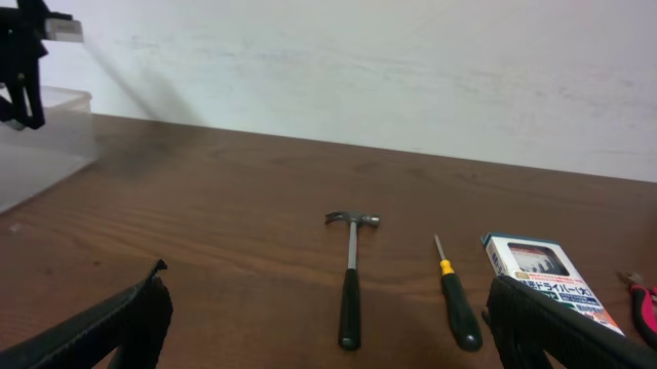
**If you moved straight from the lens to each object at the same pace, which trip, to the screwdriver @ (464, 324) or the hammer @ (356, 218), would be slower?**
the hammer

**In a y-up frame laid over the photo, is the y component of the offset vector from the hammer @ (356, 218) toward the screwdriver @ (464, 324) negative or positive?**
negative

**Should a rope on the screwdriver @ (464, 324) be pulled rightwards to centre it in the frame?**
no

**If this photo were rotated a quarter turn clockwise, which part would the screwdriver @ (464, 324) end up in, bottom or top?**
bottom

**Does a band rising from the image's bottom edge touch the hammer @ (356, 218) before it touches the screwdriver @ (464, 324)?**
no

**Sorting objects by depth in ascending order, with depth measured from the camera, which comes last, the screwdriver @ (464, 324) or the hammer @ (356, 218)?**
the hammer

